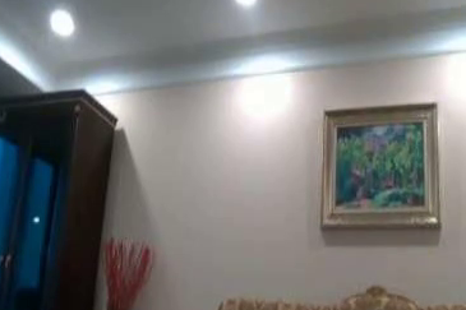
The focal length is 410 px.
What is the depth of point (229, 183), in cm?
305.1
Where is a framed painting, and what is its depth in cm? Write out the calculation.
Position in the image: (379, 169)
Edges: (323, 165), (437, 165)
Size in pixels = 437 - 323 = 114 px
Real size ≈ 74.7 cm
Depth = focal length * real size / size in pixels = 410 * 74.7 / 114 = 268.7 cm
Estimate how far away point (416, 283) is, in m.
2.568
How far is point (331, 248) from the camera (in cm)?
275.7
